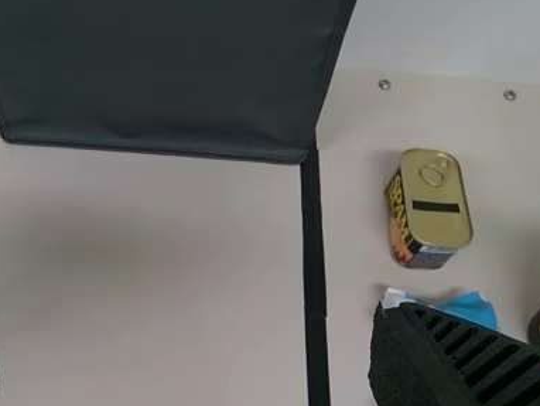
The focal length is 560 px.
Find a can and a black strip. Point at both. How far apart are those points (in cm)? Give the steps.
Can: pixel (426, 193), depth ≈ 48.2 cm
Black strip: pixel (313, 236), depth ≈ 50.6 cm
Difference across the image ≈ 10.2 cm
Depth difference = 50.6 - 48.2 = 2.4 cm
Straight-line distance = √(difference across the image² + depth difference²) = √(10.2² + 2.4²) = 10.5 cm
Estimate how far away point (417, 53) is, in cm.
58.3
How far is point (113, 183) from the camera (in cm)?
51.5
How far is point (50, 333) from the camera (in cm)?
45.0
